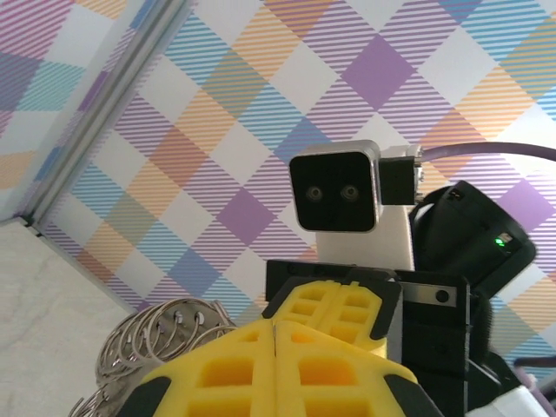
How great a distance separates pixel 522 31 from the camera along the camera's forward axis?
0.52 metres

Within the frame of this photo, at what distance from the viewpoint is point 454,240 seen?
21.4cm

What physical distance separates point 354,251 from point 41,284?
0.63m

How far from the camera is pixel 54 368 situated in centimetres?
51.5

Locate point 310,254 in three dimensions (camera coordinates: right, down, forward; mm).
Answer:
(75, 89, 681)

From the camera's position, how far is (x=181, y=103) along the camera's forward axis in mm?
633

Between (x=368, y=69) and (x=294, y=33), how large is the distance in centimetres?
13.8

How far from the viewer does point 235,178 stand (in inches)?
25.95

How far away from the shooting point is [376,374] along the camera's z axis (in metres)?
0.06

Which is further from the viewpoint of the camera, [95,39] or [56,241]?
[56,241]

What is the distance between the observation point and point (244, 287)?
722mm

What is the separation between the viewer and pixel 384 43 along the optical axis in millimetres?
556

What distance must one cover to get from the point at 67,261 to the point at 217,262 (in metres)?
0.30

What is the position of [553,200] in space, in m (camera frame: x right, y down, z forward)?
(0.487, -0.016, 0.585)

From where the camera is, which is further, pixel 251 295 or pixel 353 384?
pixel 251 295

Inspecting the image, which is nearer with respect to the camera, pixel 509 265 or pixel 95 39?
pixel 509 265

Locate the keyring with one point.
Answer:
(170,330)

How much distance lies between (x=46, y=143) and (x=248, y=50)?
0.39 meters
